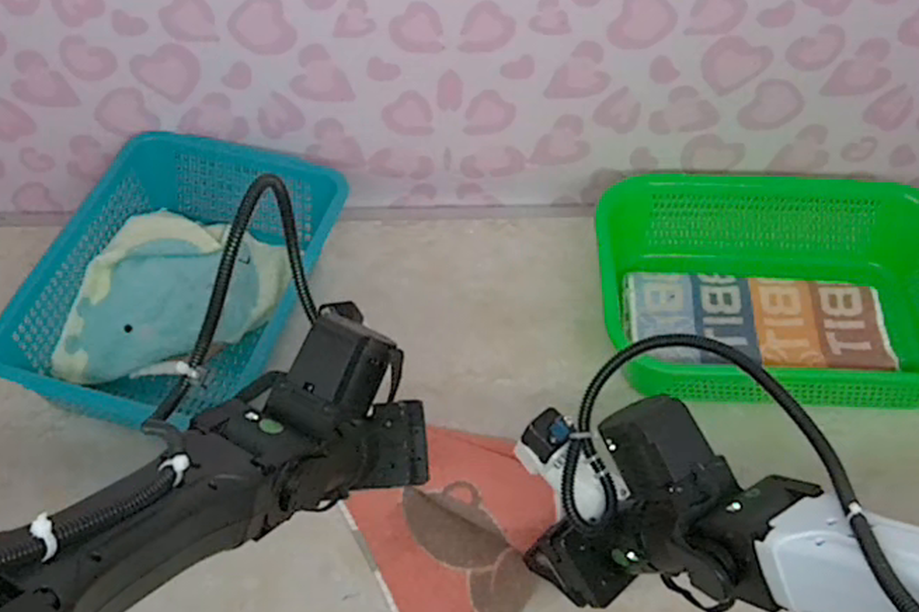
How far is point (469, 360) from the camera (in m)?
1.103
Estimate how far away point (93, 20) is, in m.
1.071
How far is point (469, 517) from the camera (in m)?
0.942
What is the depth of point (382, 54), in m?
1.104
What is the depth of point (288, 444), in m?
0.652
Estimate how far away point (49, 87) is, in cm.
112.6
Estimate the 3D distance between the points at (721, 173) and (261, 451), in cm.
77.8
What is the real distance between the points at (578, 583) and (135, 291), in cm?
55.2
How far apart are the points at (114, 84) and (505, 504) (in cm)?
60.6
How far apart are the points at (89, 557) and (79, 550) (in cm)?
0.7
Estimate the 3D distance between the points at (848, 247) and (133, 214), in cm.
79.1
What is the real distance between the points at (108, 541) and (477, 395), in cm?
59.1
